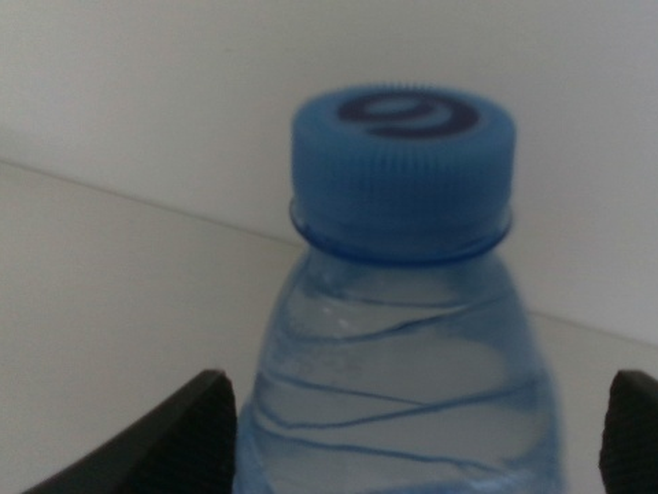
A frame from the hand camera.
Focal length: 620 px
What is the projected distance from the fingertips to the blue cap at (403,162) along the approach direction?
0.222 m
